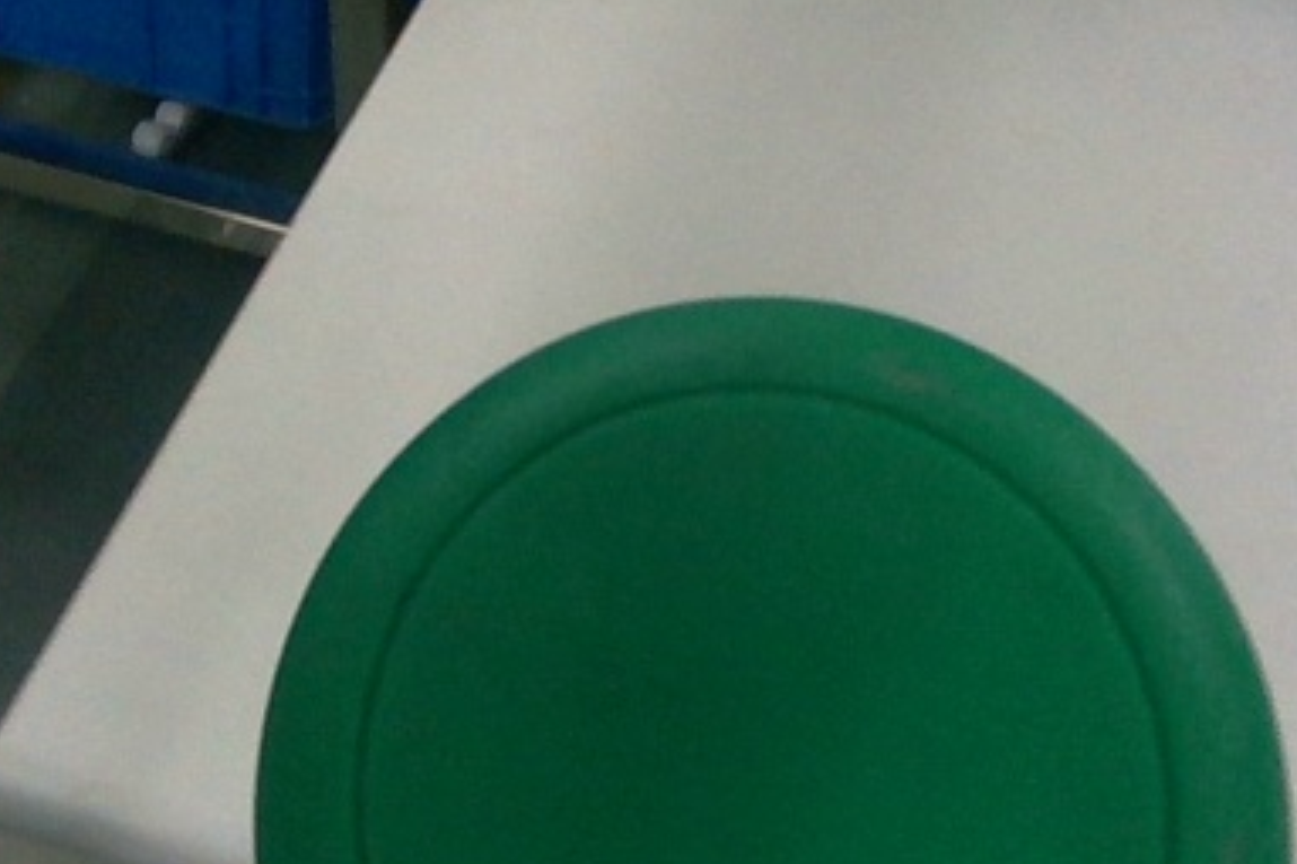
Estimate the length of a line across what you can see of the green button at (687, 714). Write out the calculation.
Real span ~ 4.9 cm
Opposite edges: (269, 714), (1271, 714)
Span in the image = 1271 - 269 = 1002 px
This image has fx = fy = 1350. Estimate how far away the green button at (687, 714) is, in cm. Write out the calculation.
Distance from the camera = focal length * real span / span in the image = 1350 * 4.9 / 1002 = 6.6 cm
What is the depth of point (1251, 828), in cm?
6.3
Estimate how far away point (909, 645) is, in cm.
6.4
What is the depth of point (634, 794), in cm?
6.4
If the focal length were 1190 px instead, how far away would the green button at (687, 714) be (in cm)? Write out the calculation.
Distance from the camera = focal length * real span / span in the image = 1190 * 4.9 / 1002 = 5.8 cm
